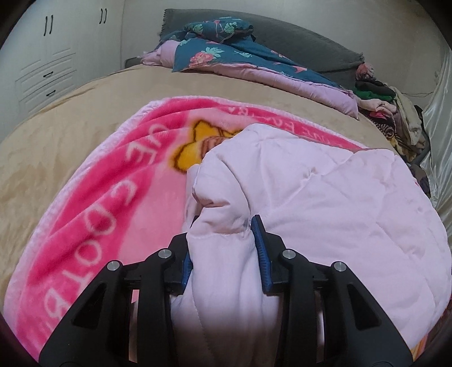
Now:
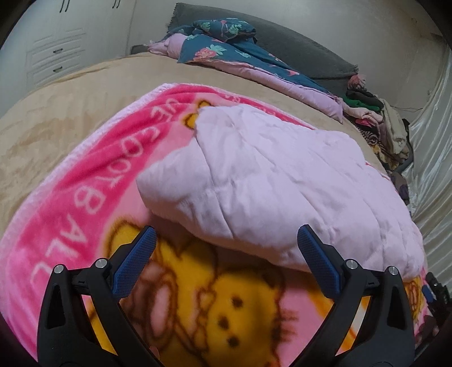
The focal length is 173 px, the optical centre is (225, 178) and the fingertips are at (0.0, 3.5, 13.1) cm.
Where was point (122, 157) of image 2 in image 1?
[90, 238]
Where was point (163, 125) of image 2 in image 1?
[142, 173]
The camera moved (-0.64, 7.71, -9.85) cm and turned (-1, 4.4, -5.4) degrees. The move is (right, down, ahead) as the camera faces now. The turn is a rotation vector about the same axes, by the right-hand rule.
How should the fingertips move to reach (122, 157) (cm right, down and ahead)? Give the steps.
In image 1: (90, 238)
Lens distortion: too large to triangulate
Depth by eye ≈ 21.9 cm
Right of the camera ≈ -15.0 cm
Down from the camera ≈ -2.9 cm
From the fingertips = (right, down, depth) - fingertips = (-15.0, -2.9, 21.9) - (0.0, 3.5, 13.1) = (-15.0, -6.4, 8.8) cm
Between the fingers? no
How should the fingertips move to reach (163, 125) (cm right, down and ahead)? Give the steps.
In image 1: (142, 173)
Lens distortion: small
Without the rotation = (142, 173) rotated by (1, -4.4, 5.4) degrees = (126, 161)
Shift in x = 126 - 163 = -37 px
Pixels from centre = 126 - 225 = -99 px
Depth = (focal length · move right - pixels from centre · move ahead) / shift = (173 · (-0.64) - (-99) · (-9.85)) / (-37) = (-110.72 - 975.15) / (-37) = -1085.87 / (-37) = 29.3 cm
Right of the camera ≈ -11.4 cm
Down from the camera ≈ -9.7 cm
From the fingertips = (right, down, depth) - fingertips = (-11.4, -9.7, 29.3) - (0.0, 3.5, 13.1) = (-11.4, -13.2, 16.2) cm
Between the fingers? no
